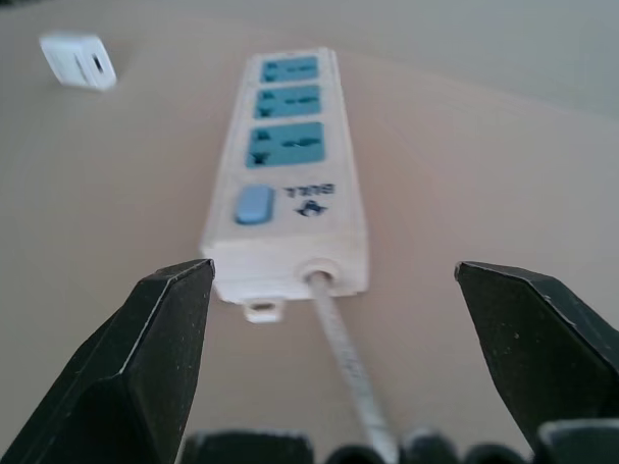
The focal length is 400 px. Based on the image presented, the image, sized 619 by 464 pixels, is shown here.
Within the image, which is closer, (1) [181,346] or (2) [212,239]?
(1) [181,346]

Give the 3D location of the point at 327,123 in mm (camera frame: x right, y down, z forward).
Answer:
(10, -57, 213)

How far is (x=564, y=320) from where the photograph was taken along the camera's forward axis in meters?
0.067

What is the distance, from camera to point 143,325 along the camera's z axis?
0.213 ft

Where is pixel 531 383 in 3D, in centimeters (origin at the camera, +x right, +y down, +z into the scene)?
(4.0, 2.8, 7.3)

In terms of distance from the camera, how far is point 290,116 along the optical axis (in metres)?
0.221

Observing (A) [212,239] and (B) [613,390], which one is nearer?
(B) [613,390]

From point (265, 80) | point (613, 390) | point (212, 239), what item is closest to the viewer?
point (613, 390)

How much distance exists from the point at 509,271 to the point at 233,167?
0.448 feet

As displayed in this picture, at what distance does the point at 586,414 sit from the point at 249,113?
0.204 meters

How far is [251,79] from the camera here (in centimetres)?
26.1

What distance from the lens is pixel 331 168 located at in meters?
0.185

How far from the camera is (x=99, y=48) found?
0.340 m

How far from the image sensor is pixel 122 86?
0.360 metres

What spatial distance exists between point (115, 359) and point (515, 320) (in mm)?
72

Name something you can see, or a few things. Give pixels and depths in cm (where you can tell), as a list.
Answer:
- blue switch (252, 204): 16.6 cm
- cord (344, 345)

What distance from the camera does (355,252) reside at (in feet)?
0.531
